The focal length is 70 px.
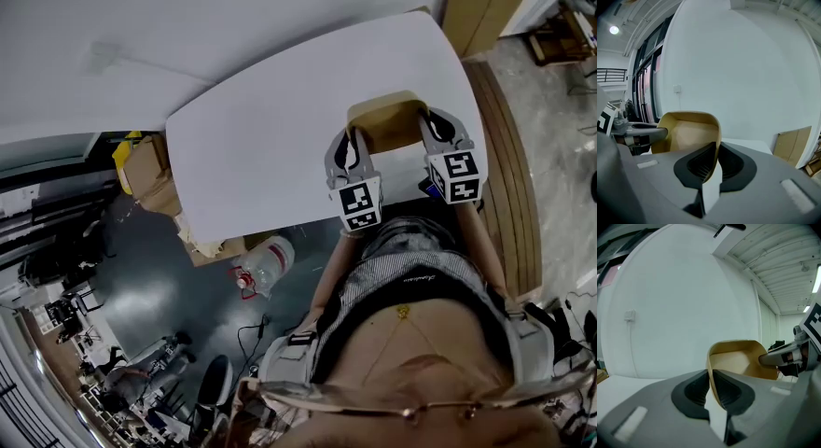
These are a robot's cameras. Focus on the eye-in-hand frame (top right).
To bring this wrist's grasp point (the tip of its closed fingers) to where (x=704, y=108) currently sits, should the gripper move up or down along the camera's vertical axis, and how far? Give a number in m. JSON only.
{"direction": "up", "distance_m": 0.088}

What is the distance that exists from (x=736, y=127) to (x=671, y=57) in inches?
46.02

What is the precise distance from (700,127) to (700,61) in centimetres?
68.8

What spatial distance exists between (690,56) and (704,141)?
832 mm

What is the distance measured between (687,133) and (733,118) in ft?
1.620

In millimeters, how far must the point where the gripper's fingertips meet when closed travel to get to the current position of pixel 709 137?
29

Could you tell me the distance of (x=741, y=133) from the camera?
569 mm

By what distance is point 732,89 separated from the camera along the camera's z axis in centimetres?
52.1

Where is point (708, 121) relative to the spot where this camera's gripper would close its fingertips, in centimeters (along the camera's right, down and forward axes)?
(-1.3, -3.0, 3.7)

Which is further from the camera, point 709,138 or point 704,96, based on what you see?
point 704,96

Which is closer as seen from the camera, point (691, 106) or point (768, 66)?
point (768, 66)

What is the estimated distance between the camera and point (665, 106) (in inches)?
34.34

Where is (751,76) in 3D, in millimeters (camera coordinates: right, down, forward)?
(345, -296, 438)

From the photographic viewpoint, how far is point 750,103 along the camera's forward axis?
0.489m

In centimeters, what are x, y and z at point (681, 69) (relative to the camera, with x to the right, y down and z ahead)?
(-33.3, -48.9, 67.1)

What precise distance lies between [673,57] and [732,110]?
981 mm

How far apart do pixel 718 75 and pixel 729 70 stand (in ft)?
0.350

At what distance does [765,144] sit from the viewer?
0.317 meters

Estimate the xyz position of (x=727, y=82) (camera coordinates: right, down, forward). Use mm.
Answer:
(155, -252, 526)

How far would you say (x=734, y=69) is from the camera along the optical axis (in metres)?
0.477

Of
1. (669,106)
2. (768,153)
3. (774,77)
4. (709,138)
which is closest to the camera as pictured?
(709,138)

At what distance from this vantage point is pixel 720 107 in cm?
59.3

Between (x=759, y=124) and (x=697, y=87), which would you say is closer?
(x=759, y=124)

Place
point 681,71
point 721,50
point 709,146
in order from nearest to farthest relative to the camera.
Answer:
point 709,146 → point 721,50 → point 681,71

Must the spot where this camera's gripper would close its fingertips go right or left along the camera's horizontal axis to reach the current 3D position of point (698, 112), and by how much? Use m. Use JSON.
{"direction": "left", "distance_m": 0.033}

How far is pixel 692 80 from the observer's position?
25.40 inches

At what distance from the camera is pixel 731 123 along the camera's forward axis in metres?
0.584
